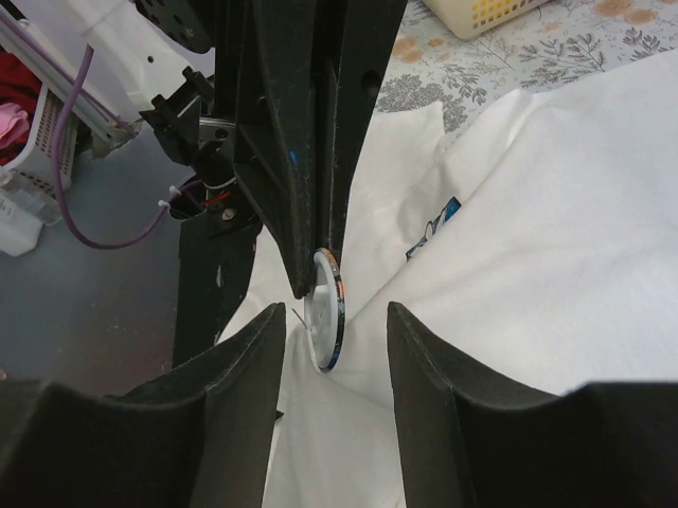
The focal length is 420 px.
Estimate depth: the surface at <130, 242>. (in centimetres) I'd say 54.4 centimetres.
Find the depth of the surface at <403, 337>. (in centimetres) Roughly 11.1 centimetres.
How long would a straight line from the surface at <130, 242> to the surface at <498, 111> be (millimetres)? It's about 474 millimetres.
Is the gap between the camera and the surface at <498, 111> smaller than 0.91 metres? Yep
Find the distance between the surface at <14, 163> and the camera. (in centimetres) It's roughly 63.6 centimetres from the lens.
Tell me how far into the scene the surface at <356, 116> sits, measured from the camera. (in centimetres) Maybe 15.2 centimetres.
